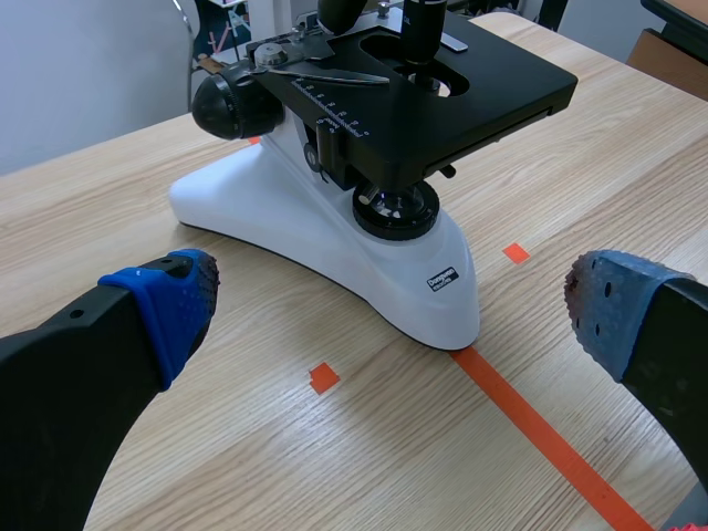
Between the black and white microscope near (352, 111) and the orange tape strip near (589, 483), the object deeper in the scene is the orange tape strip.
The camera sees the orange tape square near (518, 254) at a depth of 40.8 cm.
